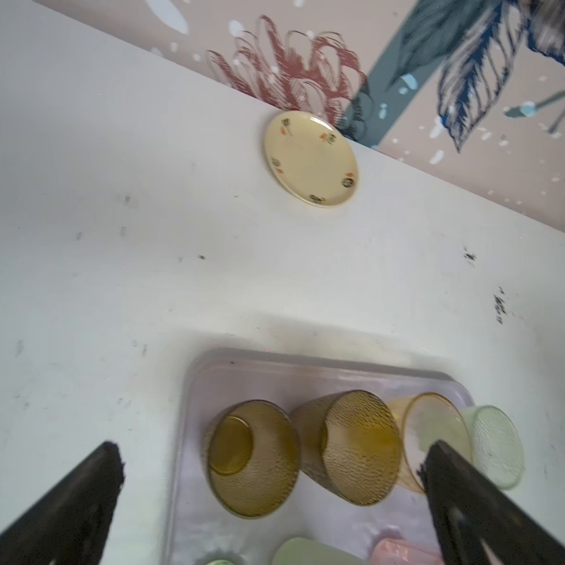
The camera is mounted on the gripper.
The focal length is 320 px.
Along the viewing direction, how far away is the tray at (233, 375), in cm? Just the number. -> 32
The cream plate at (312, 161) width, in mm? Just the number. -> 150
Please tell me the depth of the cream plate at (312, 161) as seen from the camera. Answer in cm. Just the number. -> 47
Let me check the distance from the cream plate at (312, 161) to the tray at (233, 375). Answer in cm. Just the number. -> 31
